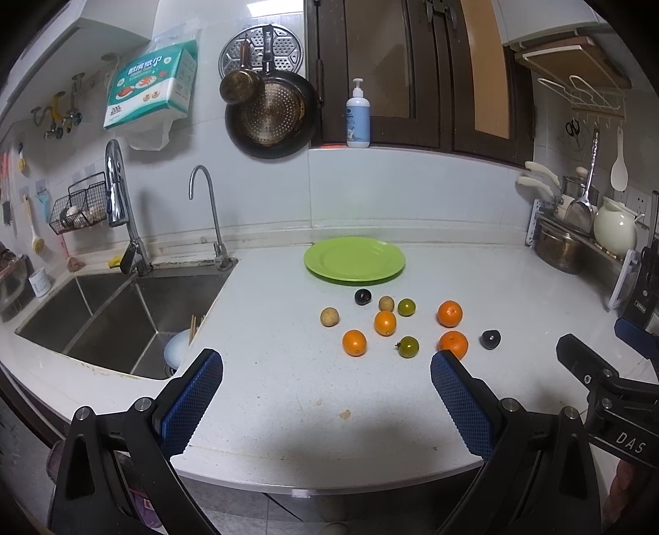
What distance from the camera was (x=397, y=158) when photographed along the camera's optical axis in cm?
56.0

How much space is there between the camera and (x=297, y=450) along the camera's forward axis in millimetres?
205

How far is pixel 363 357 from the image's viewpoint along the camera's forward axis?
1.034 ft

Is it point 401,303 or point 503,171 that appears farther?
point 503,171

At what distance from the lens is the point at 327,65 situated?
48.4 centimetres

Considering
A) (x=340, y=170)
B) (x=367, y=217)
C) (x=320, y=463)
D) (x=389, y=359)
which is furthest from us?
(x=367, y=217)

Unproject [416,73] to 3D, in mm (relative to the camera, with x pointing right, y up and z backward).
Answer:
(246, 564, -489)

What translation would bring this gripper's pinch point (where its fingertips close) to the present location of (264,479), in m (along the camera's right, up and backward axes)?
(-0.057, -0.151, -0.044)

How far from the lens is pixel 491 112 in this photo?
1.746 ft

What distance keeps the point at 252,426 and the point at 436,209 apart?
2.131 feet

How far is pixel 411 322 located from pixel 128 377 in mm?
439

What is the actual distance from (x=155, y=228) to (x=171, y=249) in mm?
88

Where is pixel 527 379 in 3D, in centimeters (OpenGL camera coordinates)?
(27.4, -13.7, -24.3)

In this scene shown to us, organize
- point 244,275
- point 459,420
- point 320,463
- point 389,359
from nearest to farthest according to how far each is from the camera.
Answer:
point 459,420
point 320,463
point 389,359
point 244,275

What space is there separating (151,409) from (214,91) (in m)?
0.675

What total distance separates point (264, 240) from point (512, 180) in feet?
2.484

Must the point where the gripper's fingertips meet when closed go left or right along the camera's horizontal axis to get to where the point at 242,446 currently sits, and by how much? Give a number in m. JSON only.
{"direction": "left", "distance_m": 0.084}

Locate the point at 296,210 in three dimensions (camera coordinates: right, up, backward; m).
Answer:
(-0.076, 0.176, -0.623)

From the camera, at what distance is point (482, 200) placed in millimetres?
607

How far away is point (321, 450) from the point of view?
0.675 ft

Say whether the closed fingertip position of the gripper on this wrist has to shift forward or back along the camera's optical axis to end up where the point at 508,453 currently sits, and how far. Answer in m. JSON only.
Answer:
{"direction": "back", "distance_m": 0.088}

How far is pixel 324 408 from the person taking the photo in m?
0.250

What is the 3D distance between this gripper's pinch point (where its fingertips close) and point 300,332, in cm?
23.9

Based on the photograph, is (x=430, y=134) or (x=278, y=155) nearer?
(x=278, y=155)

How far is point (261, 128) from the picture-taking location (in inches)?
18.84

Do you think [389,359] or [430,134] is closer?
[389,359]

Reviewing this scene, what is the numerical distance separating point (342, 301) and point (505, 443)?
0.381 meters
